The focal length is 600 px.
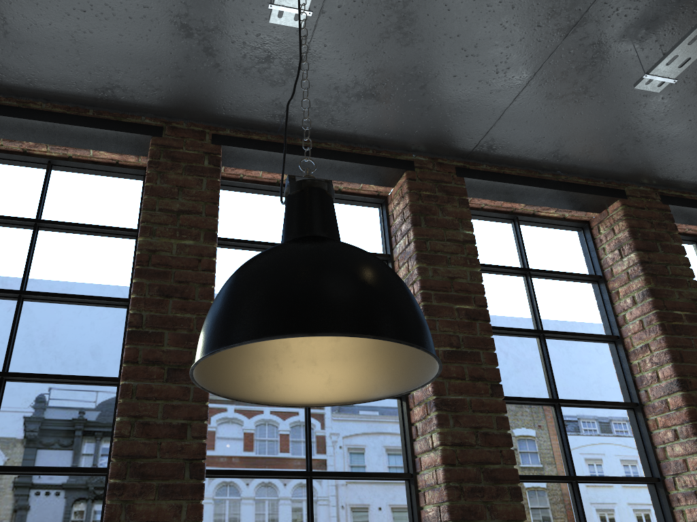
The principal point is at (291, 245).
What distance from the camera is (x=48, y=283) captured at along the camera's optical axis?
99.9 inches

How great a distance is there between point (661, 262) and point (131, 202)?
2648mm

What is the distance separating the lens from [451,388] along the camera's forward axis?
243 centimetres

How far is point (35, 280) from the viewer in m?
2.53

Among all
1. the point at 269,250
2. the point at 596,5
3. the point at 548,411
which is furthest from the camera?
the point at 548,411

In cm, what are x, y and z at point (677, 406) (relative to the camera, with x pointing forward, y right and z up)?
(270, 174, -73)

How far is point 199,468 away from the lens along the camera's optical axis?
206cm

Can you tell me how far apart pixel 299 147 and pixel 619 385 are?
1975 millimetres

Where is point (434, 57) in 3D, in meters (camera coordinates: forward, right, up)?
(2.43, 0.58, 0.76)

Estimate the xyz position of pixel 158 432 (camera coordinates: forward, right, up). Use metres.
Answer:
(2.08, -0.46, -0.65)

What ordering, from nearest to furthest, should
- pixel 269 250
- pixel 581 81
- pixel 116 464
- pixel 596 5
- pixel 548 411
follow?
pixel 269 250 < pixel 116 464 < pixel 596 5 < pixel 581 81 < pixel 548 411

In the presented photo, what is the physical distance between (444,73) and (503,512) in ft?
5.73

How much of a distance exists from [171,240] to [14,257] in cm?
70

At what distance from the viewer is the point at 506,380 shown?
2838mm

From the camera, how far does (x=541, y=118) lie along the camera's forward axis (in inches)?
109

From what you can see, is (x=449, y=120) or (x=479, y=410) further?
(x=449, y=120)

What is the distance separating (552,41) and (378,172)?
946 millimetres

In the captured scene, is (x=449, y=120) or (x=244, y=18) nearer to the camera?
(x=244, y=18)

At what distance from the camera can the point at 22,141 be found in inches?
106

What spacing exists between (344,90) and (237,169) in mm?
649

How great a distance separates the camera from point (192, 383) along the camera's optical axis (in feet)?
7.19

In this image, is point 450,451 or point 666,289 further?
point 666,289

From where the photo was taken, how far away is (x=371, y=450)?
253 cm
